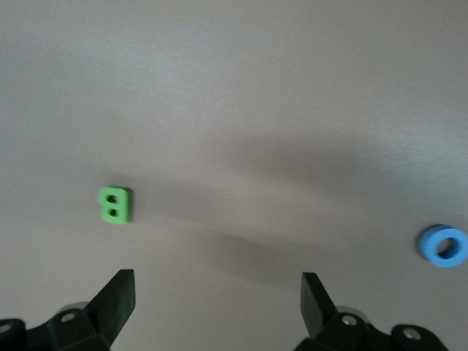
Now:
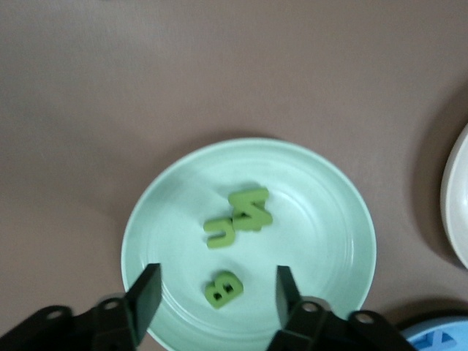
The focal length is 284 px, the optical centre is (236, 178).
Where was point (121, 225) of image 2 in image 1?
out of view
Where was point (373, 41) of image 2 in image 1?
out of view
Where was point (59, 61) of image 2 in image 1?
[394, 317]
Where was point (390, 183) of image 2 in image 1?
out of view
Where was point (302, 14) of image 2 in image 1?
out of view
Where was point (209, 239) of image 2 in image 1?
out of view
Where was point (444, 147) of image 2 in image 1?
out of view
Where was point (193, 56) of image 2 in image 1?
out of view
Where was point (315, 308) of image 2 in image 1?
on the gripper
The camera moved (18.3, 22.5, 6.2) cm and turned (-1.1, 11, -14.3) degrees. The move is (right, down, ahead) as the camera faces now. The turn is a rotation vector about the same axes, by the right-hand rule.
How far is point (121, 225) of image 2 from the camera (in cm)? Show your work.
In image 1: out of view, so can't triangulate
Estimated depth ≈ 23.2 cm
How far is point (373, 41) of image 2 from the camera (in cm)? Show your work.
In image 1: out of view, so can't triangulate
Estimated depth ≈ 21.2 cm
